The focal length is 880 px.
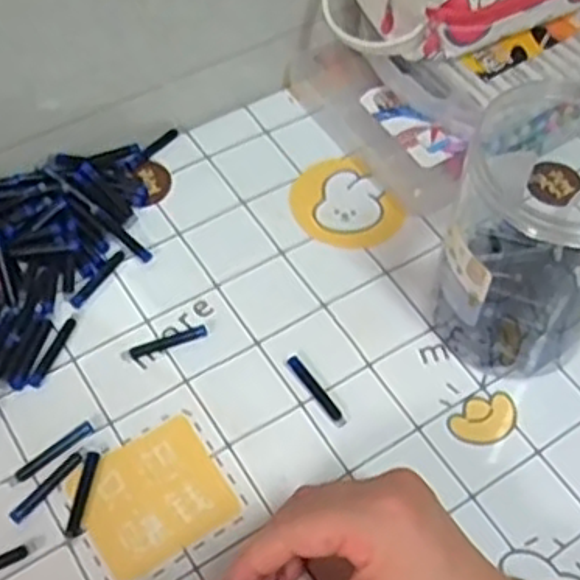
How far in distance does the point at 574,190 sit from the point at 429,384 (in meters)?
0.198

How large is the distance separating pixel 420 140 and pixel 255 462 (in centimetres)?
25.4

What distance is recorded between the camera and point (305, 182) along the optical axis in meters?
0.615

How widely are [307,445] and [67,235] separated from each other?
20.2 centimetres

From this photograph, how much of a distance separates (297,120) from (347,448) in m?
0.266

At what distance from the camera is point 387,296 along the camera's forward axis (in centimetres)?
56.1

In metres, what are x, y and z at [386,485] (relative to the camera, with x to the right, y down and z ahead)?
(0.045, 0.091, 0.408)

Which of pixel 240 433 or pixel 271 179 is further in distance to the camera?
pixel 271 179

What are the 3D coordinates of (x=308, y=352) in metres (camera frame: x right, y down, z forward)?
(0.012, 0.038, 0.537)

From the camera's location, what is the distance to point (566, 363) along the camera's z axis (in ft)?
1.754

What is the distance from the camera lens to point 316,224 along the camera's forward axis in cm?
59.1

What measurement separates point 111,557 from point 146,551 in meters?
0.018

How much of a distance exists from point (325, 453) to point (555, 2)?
35.2cm

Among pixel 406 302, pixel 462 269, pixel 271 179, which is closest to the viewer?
pixel 462 269

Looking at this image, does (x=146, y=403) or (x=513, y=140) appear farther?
(x=513, y=140)

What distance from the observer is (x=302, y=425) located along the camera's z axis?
0.509 m

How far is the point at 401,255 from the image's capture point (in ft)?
1.896

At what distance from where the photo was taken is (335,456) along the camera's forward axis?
49.9cm

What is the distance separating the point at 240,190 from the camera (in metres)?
0.607

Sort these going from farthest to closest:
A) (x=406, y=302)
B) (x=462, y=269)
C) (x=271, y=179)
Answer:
1. (x=271, y=179)
2. (x=406, y=302)
3. (x=462, y=269)

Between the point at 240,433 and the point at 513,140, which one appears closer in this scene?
the point at 240,433

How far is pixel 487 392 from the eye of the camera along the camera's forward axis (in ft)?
1.725

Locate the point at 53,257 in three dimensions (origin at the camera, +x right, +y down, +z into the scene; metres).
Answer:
(-0.148, -0.021, 0.561)
